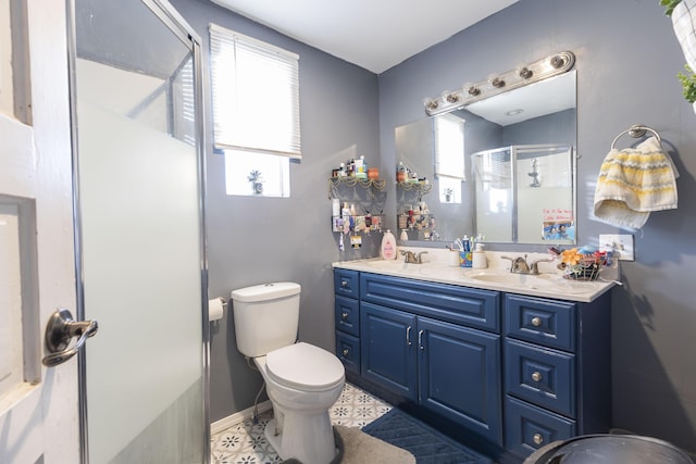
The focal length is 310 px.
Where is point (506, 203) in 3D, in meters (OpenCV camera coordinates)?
(0.98, -0.17, 1.92)

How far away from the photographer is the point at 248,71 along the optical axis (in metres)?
1.88

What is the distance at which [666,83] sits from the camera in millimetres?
1363

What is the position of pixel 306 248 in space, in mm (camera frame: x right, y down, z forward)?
(-290, 113, 2154)

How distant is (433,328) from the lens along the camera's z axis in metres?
1.66

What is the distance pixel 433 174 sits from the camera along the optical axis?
90.2 inches

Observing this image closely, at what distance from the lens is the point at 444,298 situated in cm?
161

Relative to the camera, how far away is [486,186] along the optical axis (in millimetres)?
2002

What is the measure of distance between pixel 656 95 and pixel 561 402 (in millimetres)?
1403

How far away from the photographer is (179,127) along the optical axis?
1239mm

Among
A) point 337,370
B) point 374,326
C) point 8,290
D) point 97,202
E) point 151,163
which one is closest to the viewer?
point 8,290

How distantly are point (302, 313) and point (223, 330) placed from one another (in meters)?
0.52

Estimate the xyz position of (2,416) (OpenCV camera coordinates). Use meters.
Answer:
(-0.45, 0.24, 0.40)

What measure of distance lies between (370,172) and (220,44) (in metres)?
1.26

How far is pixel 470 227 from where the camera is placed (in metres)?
2.08

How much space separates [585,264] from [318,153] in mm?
1692

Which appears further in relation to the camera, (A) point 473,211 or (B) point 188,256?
(A) point 473,211

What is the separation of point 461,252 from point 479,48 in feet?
4.28

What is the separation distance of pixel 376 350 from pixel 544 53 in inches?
77.4

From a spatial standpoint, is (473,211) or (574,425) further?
(473,211)

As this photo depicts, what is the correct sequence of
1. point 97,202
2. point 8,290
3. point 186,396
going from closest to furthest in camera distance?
point 8,290 < point 97,202 < point 186,396

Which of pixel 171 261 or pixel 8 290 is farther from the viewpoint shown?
pixel 171 261

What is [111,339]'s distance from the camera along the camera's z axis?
87 centimetres
